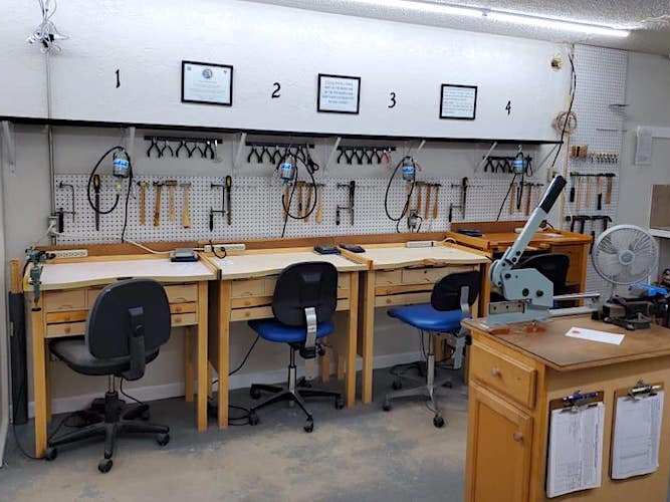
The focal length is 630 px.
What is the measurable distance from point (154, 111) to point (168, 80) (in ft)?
0.65

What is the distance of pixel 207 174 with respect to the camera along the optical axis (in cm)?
377

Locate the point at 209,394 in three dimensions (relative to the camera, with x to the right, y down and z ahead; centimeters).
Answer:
(-72, 82, 358)

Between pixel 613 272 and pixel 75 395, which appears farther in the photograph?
pixel 75 395

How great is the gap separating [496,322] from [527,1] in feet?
7.05

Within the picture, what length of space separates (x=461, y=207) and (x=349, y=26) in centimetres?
151

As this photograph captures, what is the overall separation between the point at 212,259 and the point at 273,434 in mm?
1030

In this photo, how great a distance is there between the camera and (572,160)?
494 centimetres

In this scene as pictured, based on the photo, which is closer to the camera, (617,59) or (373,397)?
(373,397)

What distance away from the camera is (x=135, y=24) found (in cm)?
350

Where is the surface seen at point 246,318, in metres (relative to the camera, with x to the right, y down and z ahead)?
(-0.47, 0.36, 3.36)

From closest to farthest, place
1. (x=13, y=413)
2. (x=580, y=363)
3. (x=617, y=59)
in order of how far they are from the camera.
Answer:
(x=580, y=363) < (x=13, y=413) < (x=617, y=59)

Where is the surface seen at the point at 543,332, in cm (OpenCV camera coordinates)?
(78, 31, 234)

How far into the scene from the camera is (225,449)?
3.18 meters

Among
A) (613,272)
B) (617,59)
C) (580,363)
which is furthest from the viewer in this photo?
(617,59)

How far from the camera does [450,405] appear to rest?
3776mm

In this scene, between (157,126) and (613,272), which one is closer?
(613,272)

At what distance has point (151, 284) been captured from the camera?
114 inches

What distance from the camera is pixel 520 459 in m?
2.13

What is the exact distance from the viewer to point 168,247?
12.1ft

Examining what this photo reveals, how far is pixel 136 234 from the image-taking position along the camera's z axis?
3.65 meters

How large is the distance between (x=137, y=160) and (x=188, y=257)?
65 centimetres

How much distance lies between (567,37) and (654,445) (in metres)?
3.27
